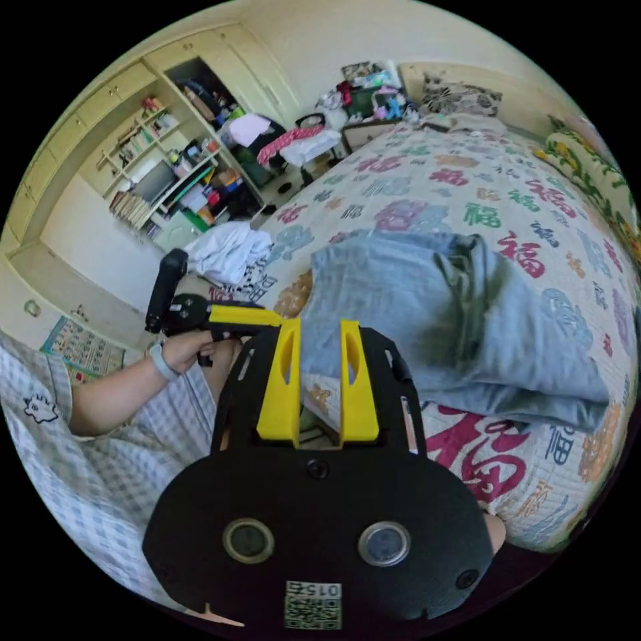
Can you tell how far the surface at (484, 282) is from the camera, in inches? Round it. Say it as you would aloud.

nine inches

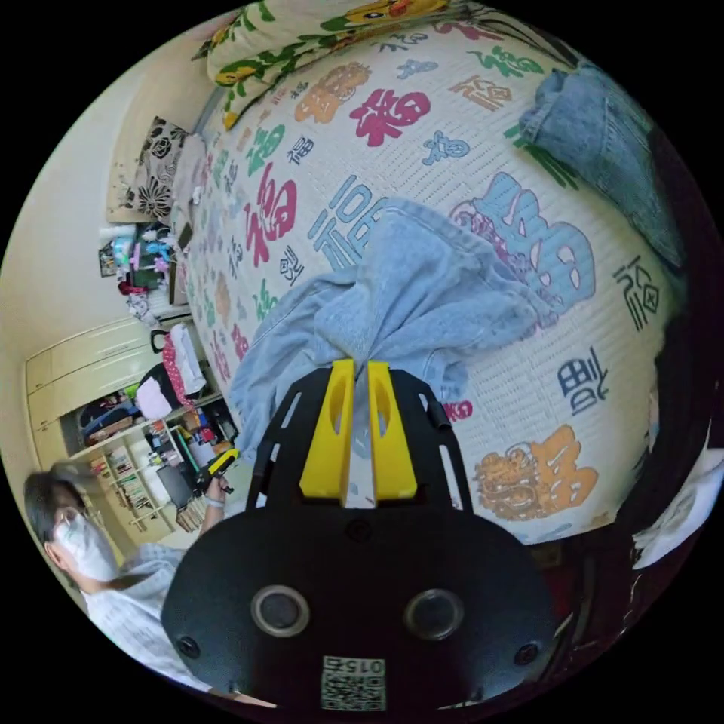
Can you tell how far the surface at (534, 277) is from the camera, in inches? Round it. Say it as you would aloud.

seven inches

